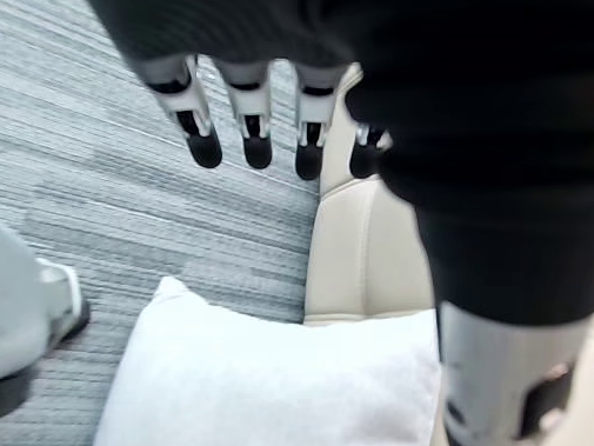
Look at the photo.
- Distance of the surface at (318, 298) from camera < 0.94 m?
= Yes.
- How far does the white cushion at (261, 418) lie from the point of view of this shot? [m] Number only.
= 0.279
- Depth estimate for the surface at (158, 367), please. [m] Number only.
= 0.373
